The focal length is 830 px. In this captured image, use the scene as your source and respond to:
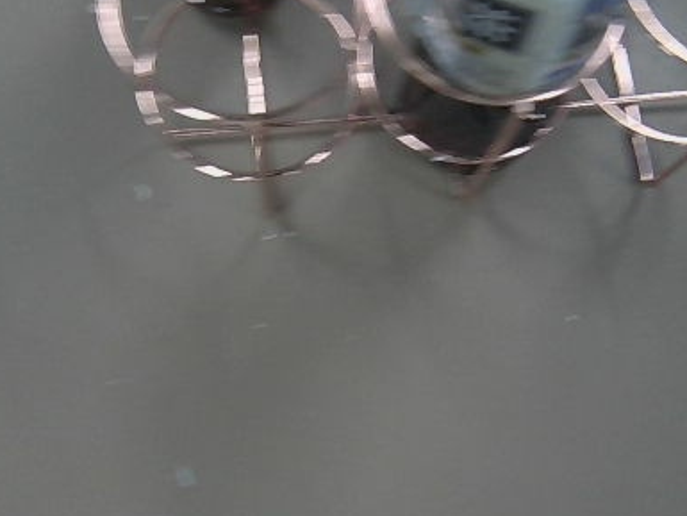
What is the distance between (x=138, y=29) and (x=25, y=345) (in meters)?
0.156

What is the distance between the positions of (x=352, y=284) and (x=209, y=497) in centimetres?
11.0

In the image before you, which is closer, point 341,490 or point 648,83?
point 341,490

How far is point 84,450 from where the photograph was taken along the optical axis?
35.2cm

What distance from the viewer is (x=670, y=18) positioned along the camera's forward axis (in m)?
0.410

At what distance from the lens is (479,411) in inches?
14.31

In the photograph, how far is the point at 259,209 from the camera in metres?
0.380

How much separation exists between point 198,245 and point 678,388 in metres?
0.225

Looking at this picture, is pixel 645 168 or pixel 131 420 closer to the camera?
pixel 131 420

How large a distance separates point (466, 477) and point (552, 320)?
80 mm

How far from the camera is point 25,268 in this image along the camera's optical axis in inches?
14.52

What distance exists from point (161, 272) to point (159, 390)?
52 mm

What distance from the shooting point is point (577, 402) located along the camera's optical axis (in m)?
0.366

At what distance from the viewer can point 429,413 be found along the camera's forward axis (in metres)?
0.362

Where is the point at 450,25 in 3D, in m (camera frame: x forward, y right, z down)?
(0.256, 0.033, -0.071)

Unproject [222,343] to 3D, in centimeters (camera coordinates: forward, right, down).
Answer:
(36.5, -5.3, 3.8)

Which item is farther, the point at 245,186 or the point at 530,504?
the point at 245,186

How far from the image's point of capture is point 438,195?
0.385 metres

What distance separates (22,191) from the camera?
14.83 inches

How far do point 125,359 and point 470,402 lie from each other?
152 millimetres

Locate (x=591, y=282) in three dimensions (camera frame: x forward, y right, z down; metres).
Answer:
(0.379, 0.113, 0.011)
